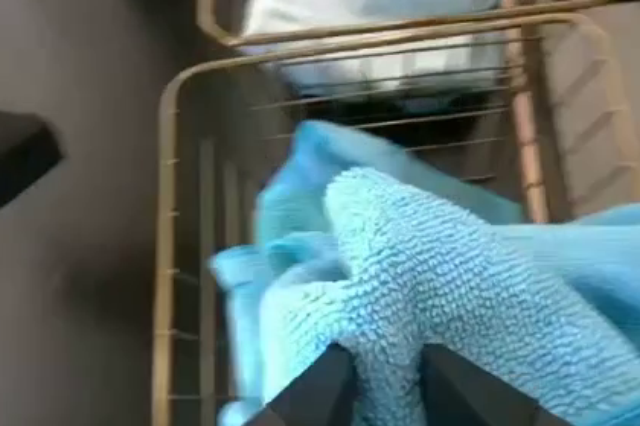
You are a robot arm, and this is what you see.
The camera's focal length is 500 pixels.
Input: How far off are the gripper fingertips from the turquoise towel near (491, 289)?
Output: 30 millimetres
